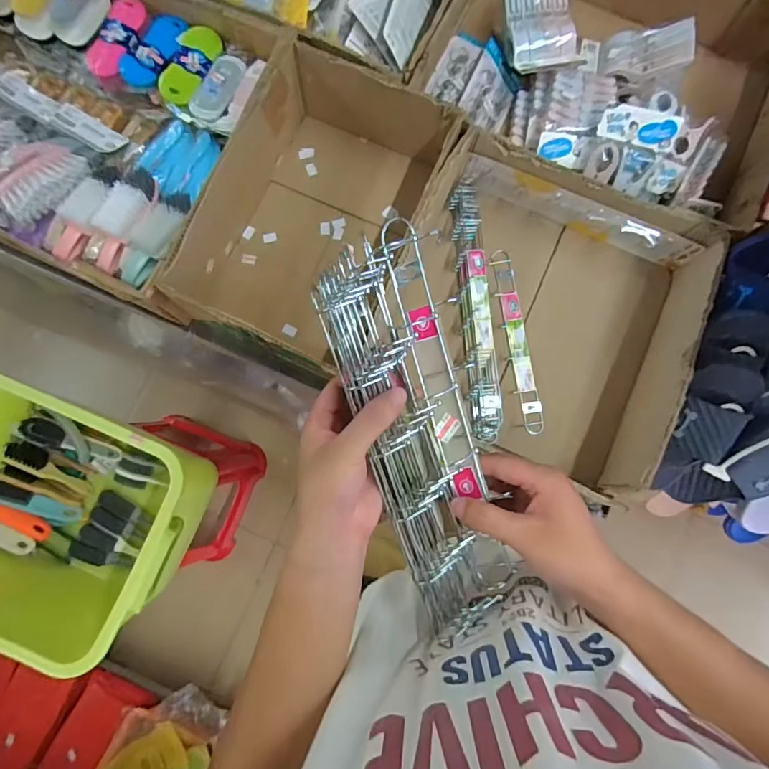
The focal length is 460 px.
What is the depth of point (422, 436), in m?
0.350
